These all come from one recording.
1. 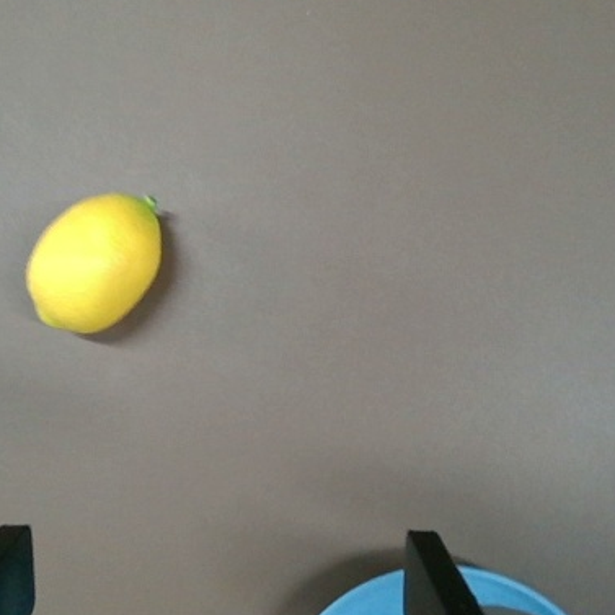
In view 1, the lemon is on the left.
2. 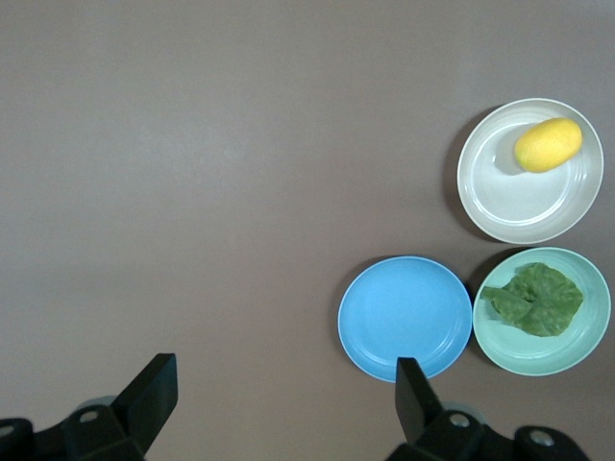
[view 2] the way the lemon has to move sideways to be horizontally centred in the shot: left.
